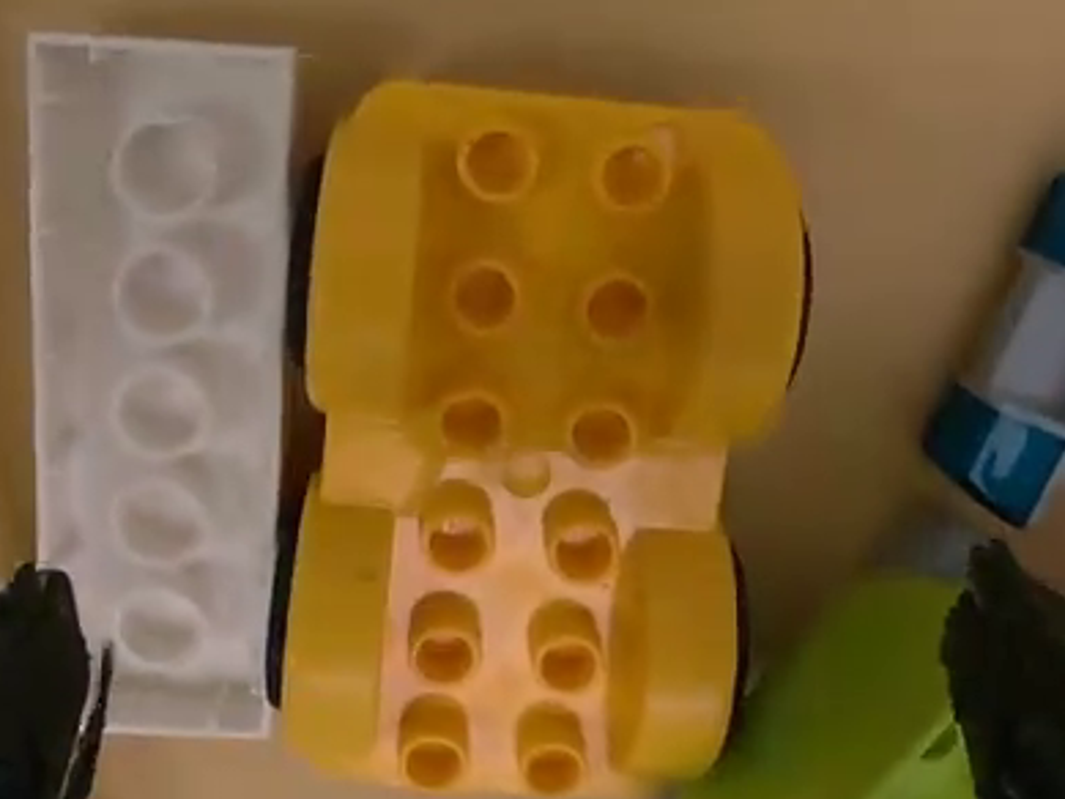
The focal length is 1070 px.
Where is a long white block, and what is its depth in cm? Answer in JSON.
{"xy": [165, 370], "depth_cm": 13.8}
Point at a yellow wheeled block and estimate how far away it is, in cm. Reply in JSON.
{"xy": [559, 247], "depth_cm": 12.8}
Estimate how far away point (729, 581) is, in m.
0.138
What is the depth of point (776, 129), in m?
0.149
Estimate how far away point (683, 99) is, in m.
0.148
